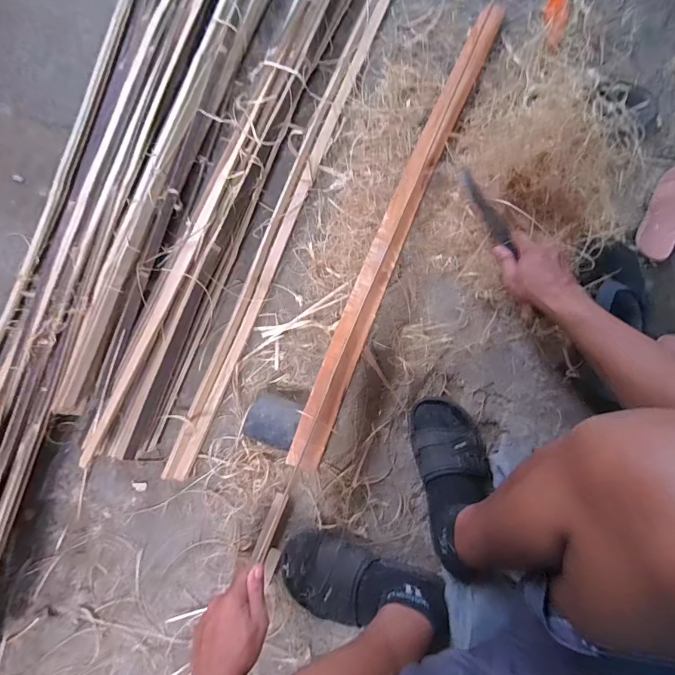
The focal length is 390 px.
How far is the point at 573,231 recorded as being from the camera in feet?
2.124

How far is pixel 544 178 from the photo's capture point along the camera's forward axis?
62.9 cm

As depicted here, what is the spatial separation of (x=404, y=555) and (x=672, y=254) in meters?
0.706

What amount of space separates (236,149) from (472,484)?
0.683 metres

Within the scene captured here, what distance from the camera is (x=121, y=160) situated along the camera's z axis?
2.450 feet

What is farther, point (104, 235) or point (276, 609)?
point (104, 235)

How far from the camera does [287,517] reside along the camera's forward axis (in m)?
0.623

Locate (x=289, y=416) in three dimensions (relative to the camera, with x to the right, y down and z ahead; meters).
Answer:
(-0.069, 0.124, 0.607)

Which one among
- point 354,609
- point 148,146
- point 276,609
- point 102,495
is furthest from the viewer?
point 148,146

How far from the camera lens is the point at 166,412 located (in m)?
0.665

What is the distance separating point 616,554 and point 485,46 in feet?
2.993

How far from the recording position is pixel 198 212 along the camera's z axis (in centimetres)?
70.9

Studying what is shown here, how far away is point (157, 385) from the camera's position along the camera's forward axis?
0.652 meters

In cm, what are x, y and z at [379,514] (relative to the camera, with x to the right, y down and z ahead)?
(7.3, 28.9, 61.7)

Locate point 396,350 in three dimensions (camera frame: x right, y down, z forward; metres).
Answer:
(0.108, 0.024, 0.671)

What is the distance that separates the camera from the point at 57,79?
85.9cm

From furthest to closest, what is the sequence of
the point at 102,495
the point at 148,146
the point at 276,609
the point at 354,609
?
the point at 148,146 > the point at 102,495 > the point at 276,609 > the point at 354,609

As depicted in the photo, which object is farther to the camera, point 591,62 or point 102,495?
point 591,62

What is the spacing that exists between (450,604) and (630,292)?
0.570 m

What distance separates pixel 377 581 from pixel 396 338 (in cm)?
37.5

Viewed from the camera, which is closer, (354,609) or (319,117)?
(354,609)

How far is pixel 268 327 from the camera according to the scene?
70.4cm

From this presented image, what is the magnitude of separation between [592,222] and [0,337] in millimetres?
1031
